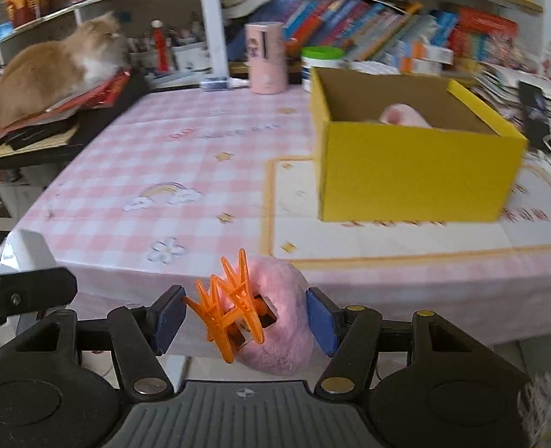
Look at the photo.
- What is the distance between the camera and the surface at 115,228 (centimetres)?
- 36.0 cm, roughly.
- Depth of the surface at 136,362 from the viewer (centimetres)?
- Its depth is about 6.2 cm.
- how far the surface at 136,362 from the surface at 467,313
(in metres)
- Around 0.380 m, point to point.
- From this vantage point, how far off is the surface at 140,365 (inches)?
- 2.4 in from the camera.
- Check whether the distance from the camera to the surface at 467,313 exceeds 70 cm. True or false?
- False.
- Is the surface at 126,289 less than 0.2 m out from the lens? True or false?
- False.
